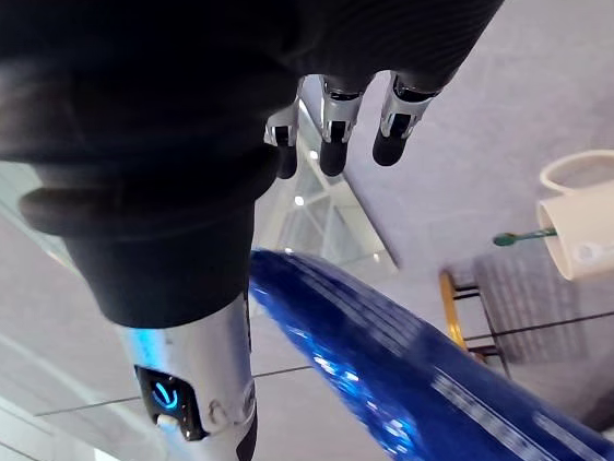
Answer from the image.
**Question:** Is distance camera to the surface at [568, 251] smaller than 50 cm? Return JSON.
**Answer:** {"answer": true}

**Question:** Quick check: how far is the surface at [568, 251] from the surface at [227, 143], in centimeters? Return JSON.
**Answer:** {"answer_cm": 37.6}

**Question:** how far the surface at [378, 224] from the surface at [604, 90]
Use centimeters. Return JSON.
**Answer:** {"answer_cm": 27.9}

**Question:** Give me the range from the camera to the surface at [378, 224]. Use centimeters. Return JSON.
**Answer:** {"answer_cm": 50.3}

**Question:** Does the camera see the surface at [459, 282] from a shorter distance than the surface at [604, 90]? Return JSON.
**Answer:** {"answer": false}

